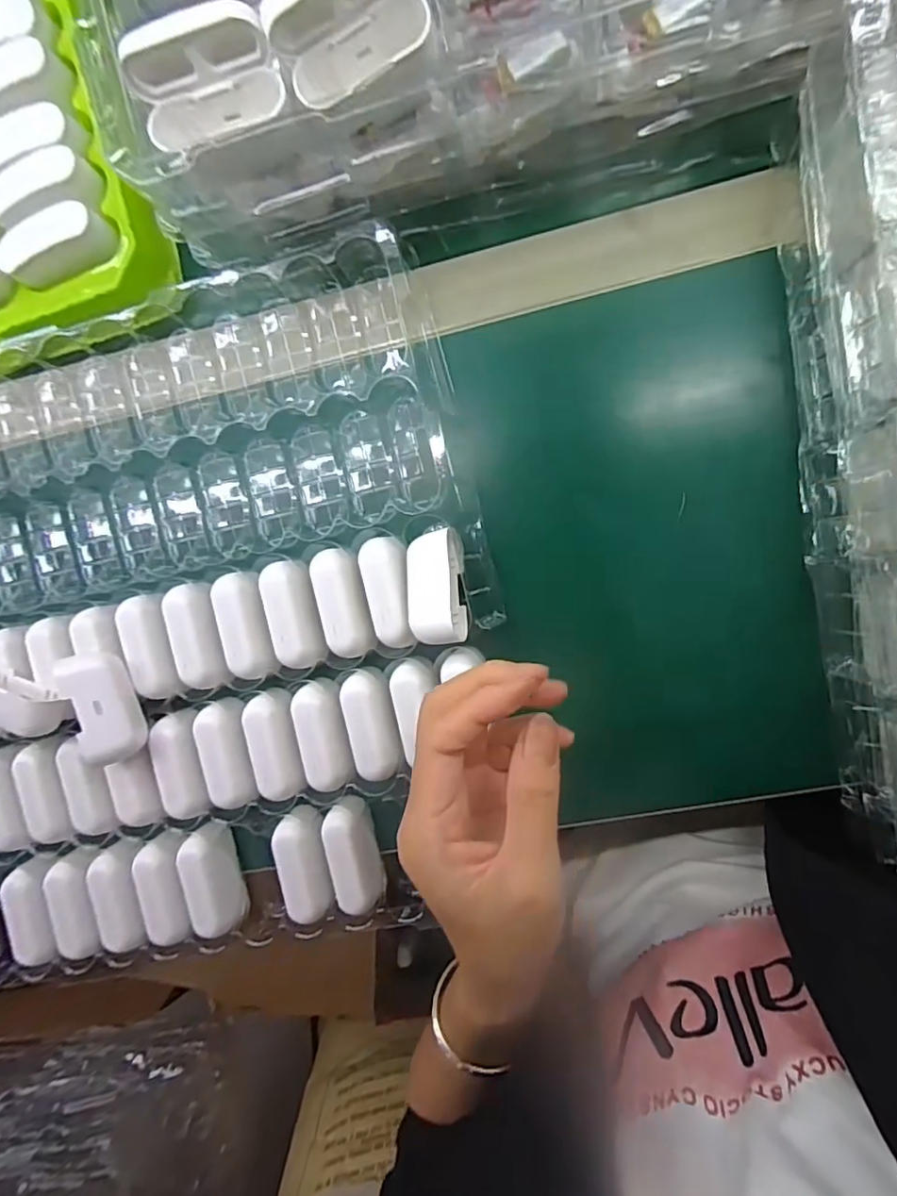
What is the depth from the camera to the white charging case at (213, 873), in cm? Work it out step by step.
Edges: (198, 828), (226, 935)
Real size parallel to the image plane ≈ 6.8 cm
Apparent size = √((226 - 198)² + (935 - 828)²) = 111 px
Focal length ≈ 550 px
Distance from the camera = focal length × real size / apparent size = 550 × 6.8 / 111 = 33.7 cm
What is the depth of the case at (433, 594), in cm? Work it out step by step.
Edges: (430, 531), (440, 645)
Real size parallel to the image plane ≈ 6.3 cm
Apparent size = √((440 - 430)² + (645 - 531)²) = 114 px
Distance from the camera = focal length × real size / apparent size = 550 × 6.3 / 114 = 30.4 cm
